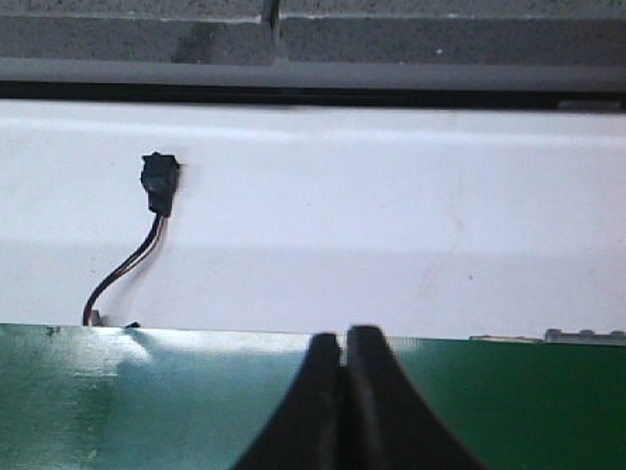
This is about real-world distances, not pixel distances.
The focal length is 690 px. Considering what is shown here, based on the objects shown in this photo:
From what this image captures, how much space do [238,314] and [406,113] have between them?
6.64 inches

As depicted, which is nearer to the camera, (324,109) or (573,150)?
(573,150)

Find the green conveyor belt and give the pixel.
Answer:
(556,439)

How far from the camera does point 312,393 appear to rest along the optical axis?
0.298 ft

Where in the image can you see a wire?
(157, 182)

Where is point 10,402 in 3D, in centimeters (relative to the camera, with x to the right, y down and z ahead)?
(-13.8, 7.6, 33.0)

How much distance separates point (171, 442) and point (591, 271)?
9.52 inches

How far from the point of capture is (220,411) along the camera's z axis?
1.040ft

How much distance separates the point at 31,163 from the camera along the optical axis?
0.47 metres

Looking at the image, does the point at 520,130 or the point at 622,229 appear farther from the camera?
the point at 520,130

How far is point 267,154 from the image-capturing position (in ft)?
1.48

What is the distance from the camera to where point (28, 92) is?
0.49 metres

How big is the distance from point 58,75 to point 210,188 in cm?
13.6

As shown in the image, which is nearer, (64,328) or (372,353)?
(372,353)

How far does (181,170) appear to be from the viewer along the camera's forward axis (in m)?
0.45

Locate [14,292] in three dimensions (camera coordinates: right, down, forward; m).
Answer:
(-0.178, 0.034, 0.429)

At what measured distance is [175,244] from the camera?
0.43m

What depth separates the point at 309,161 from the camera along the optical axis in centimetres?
44.5

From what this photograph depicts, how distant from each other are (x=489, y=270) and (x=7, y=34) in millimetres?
316
